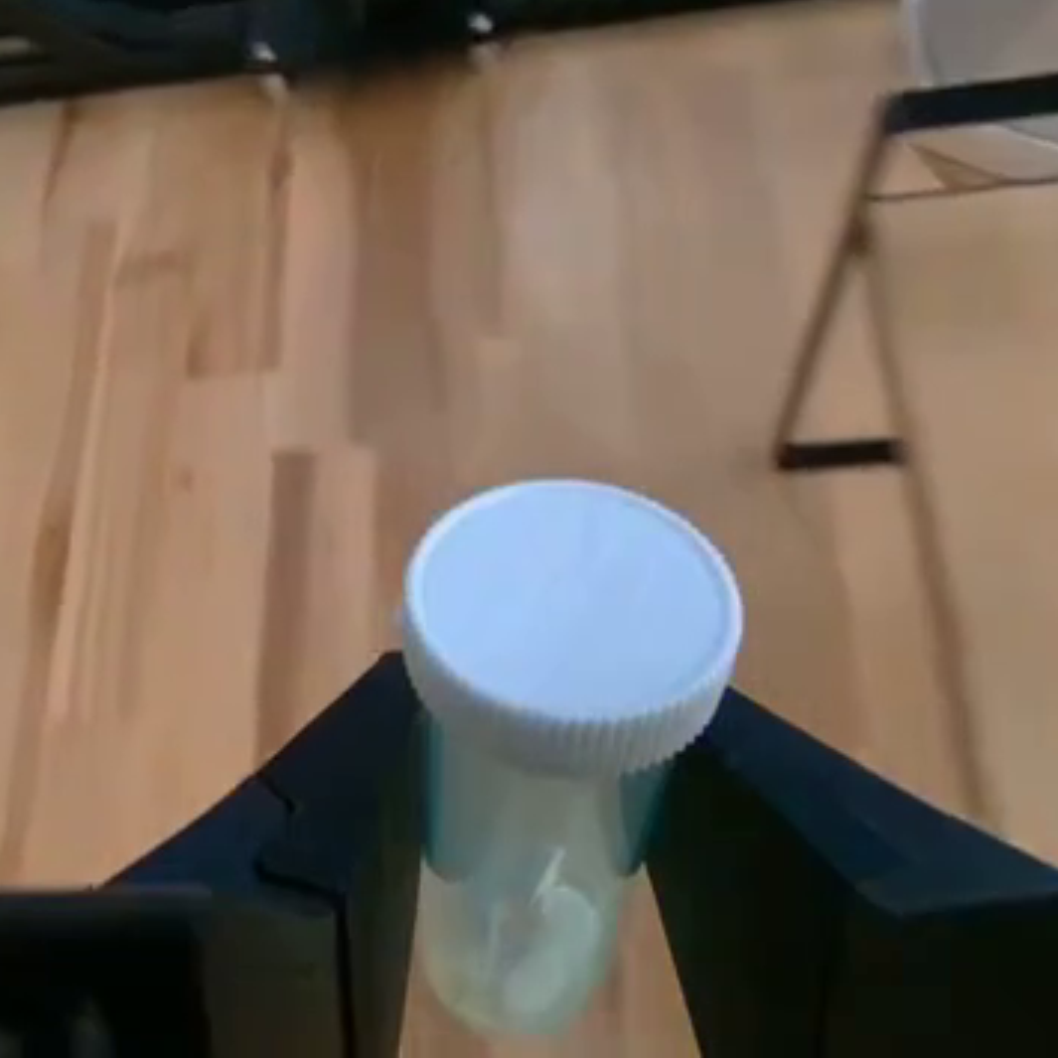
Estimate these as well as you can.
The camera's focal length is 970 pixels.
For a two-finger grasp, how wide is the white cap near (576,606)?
It measures about 0.027 metres.
